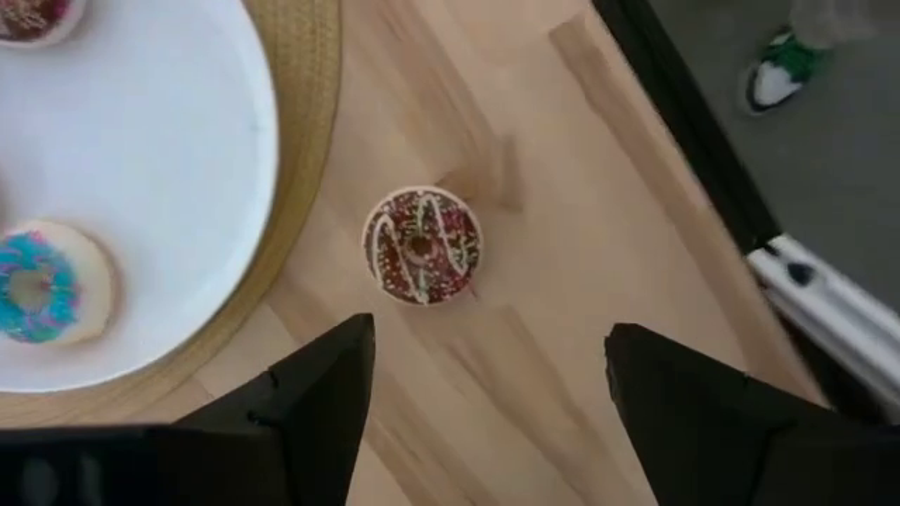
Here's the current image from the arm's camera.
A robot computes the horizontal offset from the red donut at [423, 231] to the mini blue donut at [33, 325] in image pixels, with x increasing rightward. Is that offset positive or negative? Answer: negative
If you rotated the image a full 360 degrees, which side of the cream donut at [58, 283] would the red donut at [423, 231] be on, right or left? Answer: right
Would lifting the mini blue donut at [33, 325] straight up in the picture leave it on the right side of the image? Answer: no
